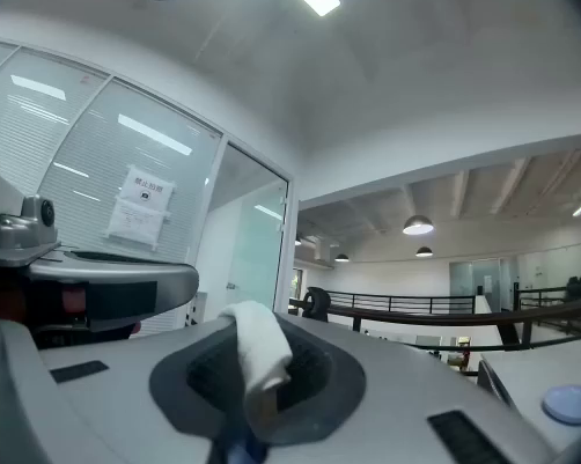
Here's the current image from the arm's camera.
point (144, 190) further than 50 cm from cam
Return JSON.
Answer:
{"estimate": true}
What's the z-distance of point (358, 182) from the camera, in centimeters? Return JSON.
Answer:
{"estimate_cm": 166.9}
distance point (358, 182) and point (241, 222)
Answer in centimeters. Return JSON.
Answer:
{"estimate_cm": 119.9}
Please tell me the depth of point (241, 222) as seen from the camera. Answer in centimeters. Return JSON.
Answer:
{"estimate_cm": 154.3}
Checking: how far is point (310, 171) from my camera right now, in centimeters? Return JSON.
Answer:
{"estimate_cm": 215.8}
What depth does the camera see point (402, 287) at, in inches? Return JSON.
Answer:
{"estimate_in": 221.1}
